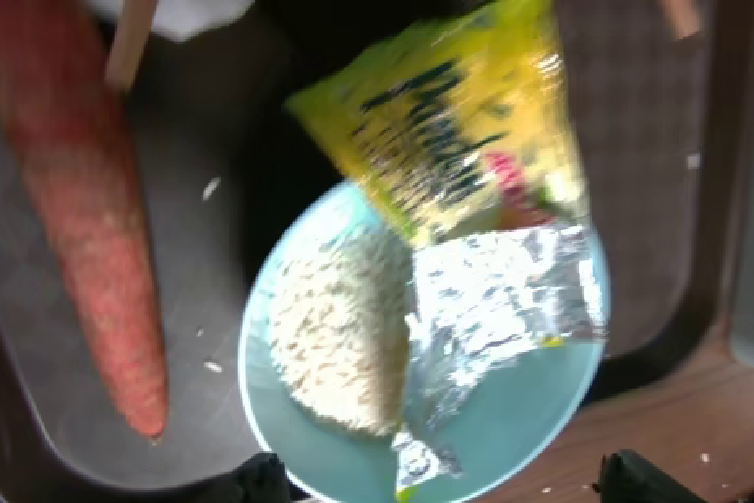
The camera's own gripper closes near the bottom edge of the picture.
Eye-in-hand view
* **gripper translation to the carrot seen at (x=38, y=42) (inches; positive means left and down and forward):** [3.6, -2.8, 2.3]
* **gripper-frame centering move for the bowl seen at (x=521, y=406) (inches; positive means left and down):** [-1.2, 2.1]
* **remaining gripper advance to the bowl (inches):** 3.5
